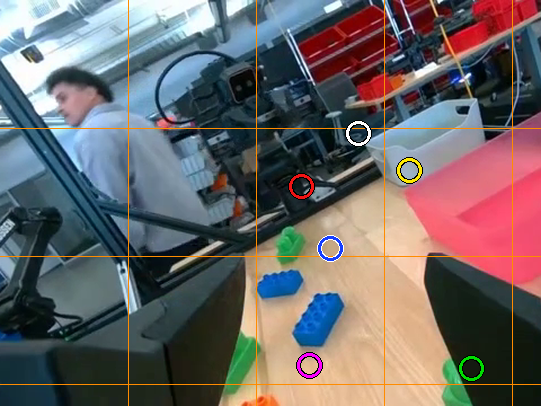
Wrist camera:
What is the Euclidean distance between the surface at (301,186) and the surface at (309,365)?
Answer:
around 441 mm
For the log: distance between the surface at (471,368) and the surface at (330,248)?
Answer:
around 482 mm
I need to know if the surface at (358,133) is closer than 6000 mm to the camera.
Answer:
yes
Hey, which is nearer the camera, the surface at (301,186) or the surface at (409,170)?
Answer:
the surface at (409,170)
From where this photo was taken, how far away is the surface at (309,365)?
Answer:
around 354 mm
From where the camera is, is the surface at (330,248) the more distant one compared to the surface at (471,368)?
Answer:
yes
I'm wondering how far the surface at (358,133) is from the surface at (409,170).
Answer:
around 3089 mm
